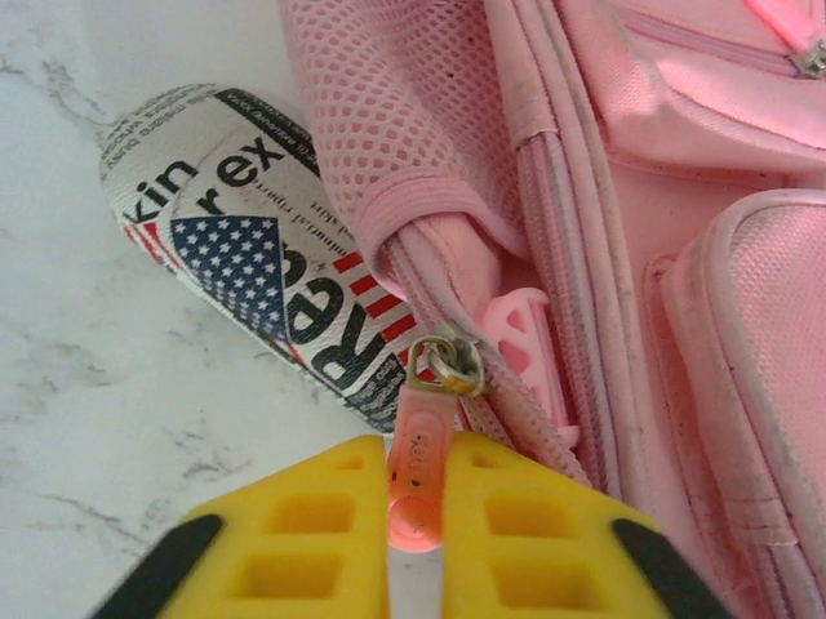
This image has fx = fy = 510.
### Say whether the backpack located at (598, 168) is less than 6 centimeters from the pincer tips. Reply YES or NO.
NO.

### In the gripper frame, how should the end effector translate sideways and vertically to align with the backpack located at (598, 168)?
3.9 centimeters to the right / 4.5 centimeters up.

